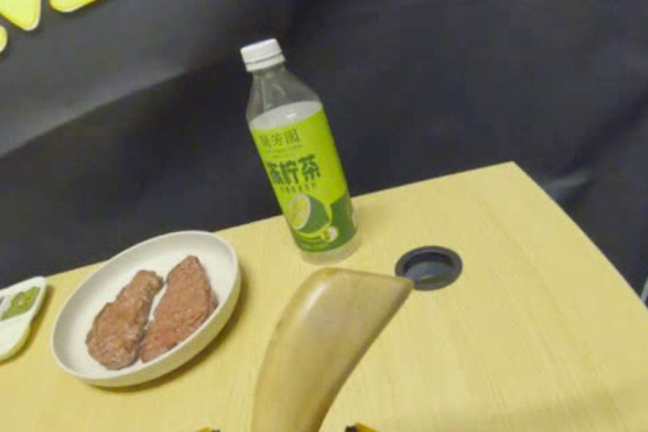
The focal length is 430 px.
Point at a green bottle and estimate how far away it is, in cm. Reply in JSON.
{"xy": [285, 110], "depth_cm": 30.8}
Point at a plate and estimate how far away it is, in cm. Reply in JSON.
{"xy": [152, 257], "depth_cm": 46.6}
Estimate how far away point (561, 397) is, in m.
0.201
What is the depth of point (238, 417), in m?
0.277
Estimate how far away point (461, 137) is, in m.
0.557
